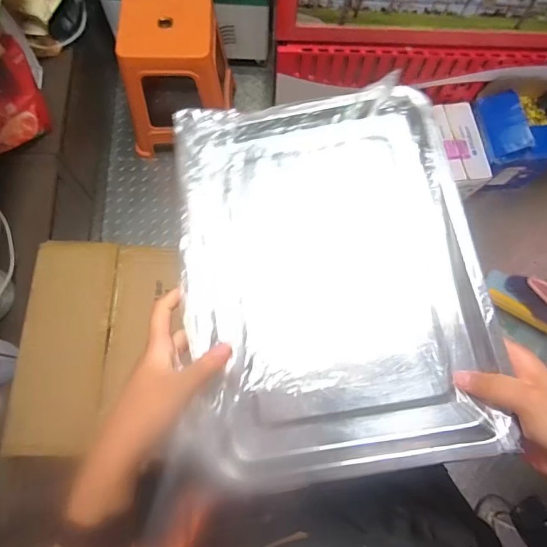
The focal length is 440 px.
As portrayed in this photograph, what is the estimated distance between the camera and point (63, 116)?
1.301 metres

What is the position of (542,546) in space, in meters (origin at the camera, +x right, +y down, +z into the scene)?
(0.216, 0.217, 0.361)

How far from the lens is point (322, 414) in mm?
387

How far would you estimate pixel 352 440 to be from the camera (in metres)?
0.375

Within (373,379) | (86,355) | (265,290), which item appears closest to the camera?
(373,379)

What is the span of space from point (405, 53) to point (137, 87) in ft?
2.730

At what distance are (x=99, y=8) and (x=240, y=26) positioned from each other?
48.3 centimetres

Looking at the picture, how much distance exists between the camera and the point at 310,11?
121.0cm

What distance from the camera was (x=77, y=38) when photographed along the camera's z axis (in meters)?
1.311

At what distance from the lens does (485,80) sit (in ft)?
4.729

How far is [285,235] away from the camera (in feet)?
1.452

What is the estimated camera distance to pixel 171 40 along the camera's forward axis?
1.296 metres

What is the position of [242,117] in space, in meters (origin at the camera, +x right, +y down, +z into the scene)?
(-0.031, -0.162, 0.450)

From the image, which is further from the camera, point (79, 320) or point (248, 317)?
point (79, 320)

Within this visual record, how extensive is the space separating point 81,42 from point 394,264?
4.456 ft

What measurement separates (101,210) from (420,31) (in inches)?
46.07

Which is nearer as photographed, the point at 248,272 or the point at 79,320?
the point at 248,272

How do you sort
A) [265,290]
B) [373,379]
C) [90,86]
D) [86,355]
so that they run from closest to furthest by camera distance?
[373,379]
[265,290]
[86,355]
[90,86]

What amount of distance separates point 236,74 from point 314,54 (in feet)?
1.528

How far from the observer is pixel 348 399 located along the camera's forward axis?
1.266 feet

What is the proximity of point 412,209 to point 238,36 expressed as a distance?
148.4 cm

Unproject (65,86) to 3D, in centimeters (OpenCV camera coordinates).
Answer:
(-62.0, -56.5, 131.4)
